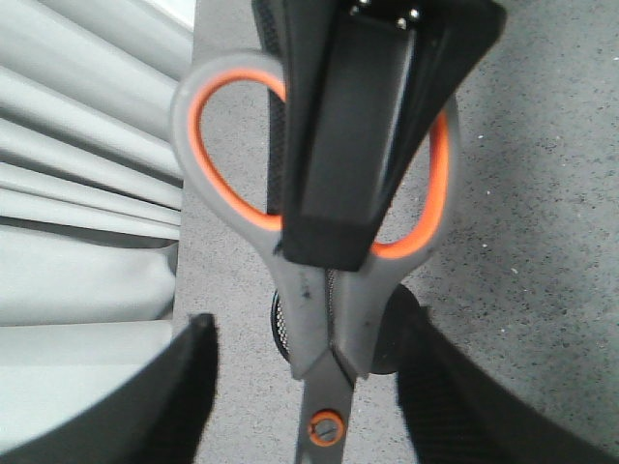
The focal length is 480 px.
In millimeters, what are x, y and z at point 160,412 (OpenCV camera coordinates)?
(-23, 30, 72)

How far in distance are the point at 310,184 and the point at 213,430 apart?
1.556 ft

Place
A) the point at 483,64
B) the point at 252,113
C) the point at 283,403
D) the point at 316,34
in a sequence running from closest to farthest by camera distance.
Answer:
the point at 316,34, the point at 483,64, the point at 283,403, the point at 252,113

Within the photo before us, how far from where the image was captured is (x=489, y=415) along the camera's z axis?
0.241 feet

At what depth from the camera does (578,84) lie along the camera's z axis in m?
0.37

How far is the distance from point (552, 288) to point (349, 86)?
11.96 inches

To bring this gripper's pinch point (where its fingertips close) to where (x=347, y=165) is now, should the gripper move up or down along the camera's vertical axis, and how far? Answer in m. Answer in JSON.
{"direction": "up", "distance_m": 0.043}

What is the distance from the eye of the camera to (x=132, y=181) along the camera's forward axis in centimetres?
65.5

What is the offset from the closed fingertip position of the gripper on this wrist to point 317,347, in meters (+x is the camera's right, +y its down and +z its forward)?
(0.002, 0.002, 0.007)

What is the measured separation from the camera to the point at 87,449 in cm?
6.2

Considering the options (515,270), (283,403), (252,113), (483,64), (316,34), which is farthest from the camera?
(252,113)

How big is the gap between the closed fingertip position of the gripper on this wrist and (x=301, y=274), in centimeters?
1.8

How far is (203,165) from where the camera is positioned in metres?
0.11

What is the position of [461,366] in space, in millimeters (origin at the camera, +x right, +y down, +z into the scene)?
(28, 28, 89)

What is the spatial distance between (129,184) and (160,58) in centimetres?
24.2

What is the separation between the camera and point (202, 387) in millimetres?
98

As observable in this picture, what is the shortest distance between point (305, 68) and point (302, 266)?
0.151ft

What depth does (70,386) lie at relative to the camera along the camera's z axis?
19.58 inches

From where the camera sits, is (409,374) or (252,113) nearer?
(409,374)

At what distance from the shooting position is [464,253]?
390 mm

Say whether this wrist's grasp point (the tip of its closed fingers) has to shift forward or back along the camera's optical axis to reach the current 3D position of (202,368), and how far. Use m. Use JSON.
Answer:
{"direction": "back", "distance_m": 0.019}

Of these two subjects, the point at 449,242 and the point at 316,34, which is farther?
the point at 449,242

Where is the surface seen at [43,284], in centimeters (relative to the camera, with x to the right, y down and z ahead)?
(-29.9, 8.0, 54.0)

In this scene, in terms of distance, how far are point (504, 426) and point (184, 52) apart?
32.21 inches

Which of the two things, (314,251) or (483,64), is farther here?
(483,64)

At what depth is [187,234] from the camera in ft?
2.08

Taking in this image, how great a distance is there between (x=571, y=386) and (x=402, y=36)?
30.7 cm
